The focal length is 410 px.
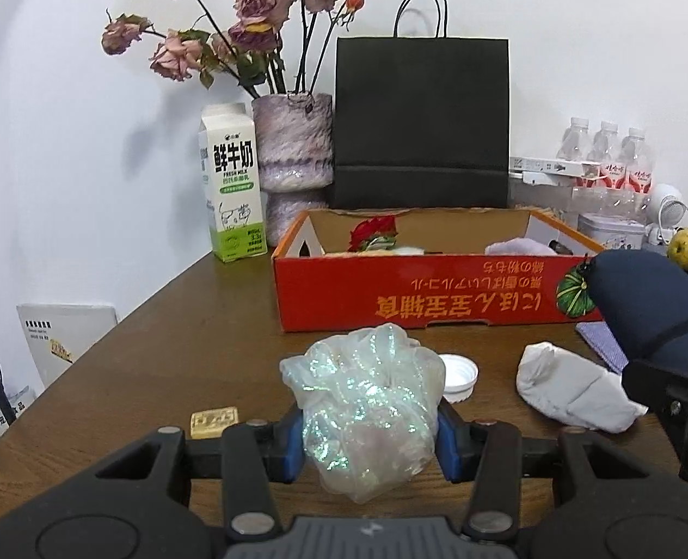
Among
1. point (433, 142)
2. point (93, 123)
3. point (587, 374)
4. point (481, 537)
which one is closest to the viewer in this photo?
point (481, 537)

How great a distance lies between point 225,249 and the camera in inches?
22.63

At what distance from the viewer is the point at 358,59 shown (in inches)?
20.56

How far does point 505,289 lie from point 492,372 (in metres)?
0.088

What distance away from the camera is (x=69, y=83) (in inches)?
26.57

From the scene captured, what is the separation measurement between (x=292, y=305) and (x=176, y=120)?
0.542m

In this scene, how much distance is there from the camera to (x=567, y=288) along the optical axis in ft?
1.101

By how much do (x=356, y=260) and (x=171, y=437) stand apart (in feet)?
0.836

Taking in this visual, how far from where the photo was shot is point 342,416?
0.386 feet

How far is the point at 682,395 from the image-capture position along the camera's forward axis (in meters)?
0.103

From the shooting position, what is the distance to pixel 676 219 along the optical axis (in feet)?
1.796

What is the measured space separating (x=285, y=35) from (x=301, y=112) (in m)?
0.205

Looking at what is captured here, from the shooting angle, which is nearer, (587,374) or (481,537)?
(481,537)

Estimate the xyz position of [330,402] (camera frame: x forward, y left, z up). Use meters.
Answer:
(0.122, 0.005, -0.038)

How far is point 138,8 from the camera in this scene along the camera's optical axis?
60.8 centimetres

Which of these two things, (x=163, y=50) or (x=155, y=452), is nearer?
(x=155, y=452)

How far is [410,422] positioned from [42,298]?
1.137m

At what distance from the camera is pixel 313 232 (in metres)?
0.550

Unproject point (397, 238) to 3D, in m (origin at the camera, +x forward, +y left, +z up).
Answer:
(0.553, -0.073, 0.057)

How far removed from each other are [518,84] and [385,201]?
0.321 metres

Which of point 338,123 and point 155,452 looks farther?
point 338,123

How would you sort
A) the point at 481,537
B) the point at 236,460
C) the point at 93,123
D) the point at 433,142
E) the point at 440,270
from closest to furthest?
the point at 481,537 → the point at 236,460 → the point at 440,270 → the point at 433,142 → the point at 93,123

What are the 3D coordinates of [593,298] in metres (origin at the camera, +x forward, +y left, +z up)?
(0.178, -0.125, -0.008)
